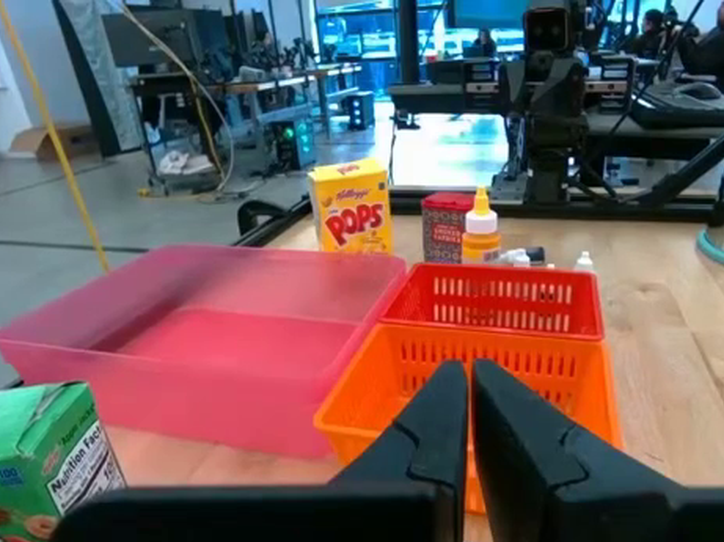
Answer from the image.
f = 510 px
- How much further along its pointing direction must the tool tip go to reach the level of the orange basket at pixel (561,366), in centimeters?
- ~19.0 centimeters.
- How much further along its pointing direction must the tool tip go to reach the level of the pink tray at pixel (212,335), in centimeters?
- ~32.1 centimeters.
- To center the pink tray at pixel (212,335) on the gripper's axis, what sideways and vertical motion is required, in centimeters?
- 19.7 centimeters left and 14.2 centimeters down.
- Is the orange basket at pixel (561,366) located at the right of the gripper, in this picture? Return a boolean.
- True
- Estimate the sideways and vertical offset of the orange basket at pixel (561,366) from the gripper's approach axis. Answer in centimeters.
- 8.0 centimeters right and 10.2 centimeters down.
